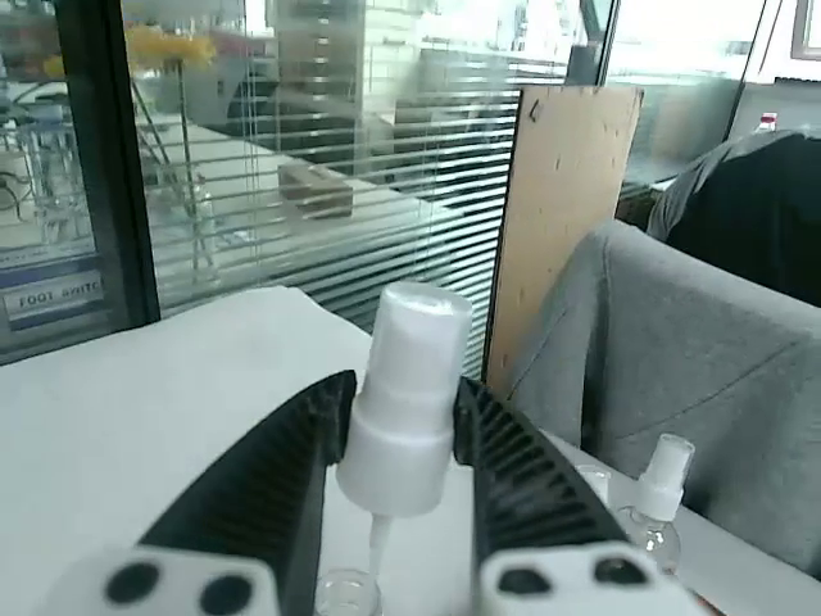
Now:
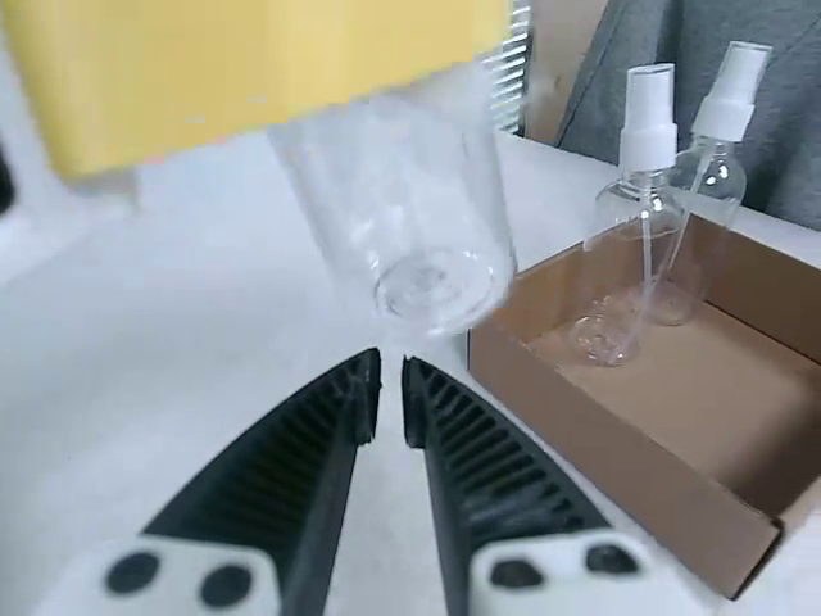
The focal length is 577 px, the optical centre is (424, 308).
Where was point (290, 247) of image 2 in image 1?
hidden
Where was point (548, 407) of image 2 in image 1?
out of view
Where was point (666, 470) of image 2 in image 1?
out of view
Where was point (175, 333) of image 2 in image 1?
hidden
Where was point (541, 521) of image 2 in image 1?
on the gripper
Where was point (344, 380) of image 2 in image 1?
on the gripper
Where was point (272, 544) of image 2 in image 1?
on the gripper
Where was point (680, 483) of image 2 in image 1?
out of view
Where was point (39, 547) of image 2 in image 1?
out of view
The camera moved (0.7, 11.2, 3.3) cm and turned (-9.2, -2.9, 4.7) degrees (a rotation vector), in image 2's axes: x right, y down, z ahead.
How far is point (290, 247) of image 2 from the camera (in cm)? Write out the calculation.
In image 1: hidden, so can't triangulate
Estimated depth ≈ 45.0 cm
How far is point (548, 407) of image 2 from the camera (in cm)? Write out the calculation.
In image 1: out of view, so can't triangulate
Estimated depth ≈ 25.5 cm
